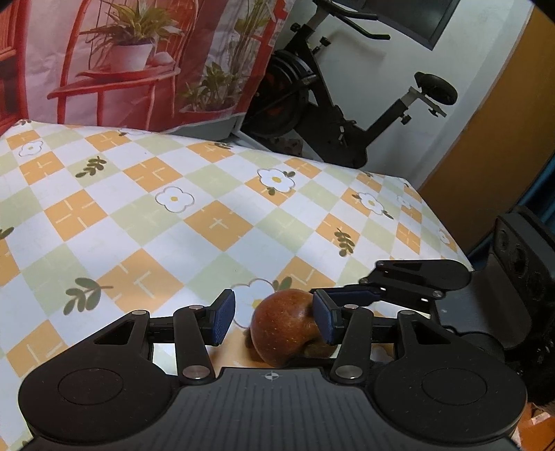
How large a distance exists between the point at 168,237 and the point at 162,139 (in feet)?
0.623

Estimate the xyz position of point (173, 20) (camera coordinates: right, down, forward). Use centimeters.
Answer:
(-29.1, -62.5, 52.5)

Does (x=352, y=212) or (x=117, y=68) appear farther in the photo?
(x=117, y=68)

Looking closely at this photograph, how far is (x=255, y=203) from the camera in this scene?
31.9cm

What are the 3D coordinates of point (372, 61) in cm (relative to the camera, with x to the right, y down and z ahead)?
(53.6, -92.6, 109.5)

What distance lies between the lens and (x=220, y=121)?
1.115 metres

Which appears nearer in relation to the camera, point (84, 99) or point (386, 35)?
point (84, 99)

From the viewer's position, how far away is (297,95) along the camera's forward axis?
1.137 meters

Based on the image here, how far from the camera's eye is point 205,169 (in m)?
0.329

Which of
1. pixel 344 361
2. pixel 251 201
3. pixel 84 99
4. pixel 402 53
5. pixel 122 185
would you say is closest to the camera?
pixel 344 361

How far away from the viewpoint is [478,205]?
0.697 m

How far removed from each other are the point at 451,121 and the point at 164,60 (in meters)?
1.350

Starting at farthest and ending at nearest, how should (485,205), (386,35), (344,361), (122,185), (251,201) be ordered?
1. (386,35)
2. (485,205)
3. (251,201)
4. (122,185)
5. (344,361)

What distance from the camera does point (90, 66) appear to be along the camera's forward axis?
43.2 cm

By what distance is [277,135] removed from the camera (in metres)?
1.323

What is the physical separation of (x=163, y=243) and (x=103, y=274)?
6.6 cm

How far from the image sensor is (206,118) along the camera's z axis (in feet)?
3.329

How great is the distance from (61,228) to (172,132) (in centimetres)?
83.1

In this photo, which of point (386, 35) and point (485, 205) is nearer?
point (485, 205)

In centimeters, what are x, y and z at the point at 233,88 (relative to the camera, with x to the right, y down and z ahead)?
(-17.0, -63.8, 100.4)

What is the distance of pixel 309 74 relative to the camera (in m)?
1.061

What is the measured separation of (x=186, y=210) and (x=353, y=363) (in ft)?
0.802

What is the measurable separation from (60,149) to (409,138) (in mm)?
1469
